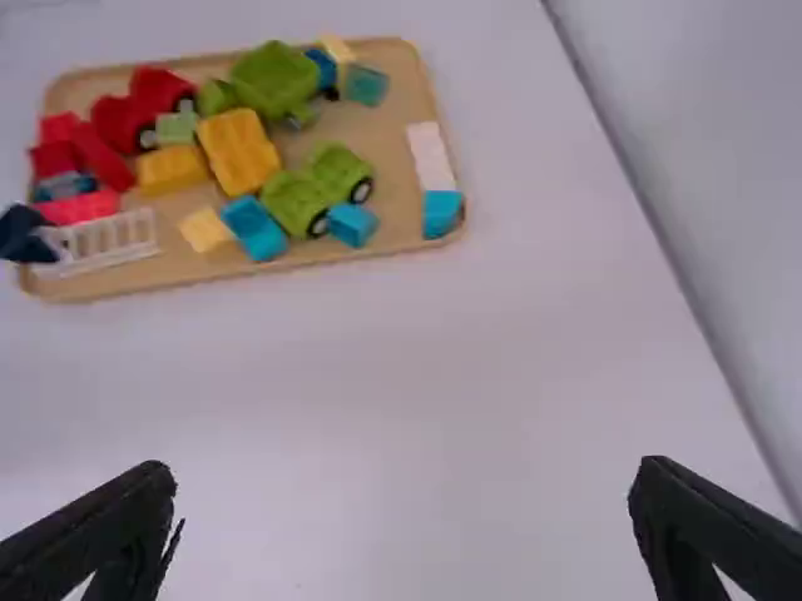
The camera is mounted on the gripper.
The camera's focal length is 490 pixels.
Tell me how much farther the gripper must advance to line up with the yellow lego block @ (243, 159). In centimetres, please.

Around 37.5 centimetres forward.

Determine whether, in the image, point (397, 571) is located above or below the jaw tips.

In the image, point (397, 571) is below the jaw tips.

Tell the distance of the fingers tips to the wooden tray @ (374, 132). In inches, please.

It measures 17.3 inches.

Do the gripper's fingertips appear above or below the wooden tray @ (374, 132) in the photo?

In the photo, the gripper's fingertips are below the wooden tray @ (374, 132).

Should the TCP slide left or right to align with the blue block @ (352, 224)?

The blue block @ (352, 224)? left.

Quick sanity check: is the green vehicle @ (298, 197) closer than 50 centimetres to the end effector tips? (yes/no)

Yes

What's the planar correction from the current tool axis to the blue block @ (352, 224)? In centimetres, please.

Shift 4.3 centimetres left and 4.2 centimetres down.

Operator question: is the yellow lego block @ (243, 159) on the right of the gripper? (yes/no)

No

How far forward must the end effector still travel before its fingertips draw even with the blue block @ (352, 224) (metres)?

About 0.319 metres along the axis.

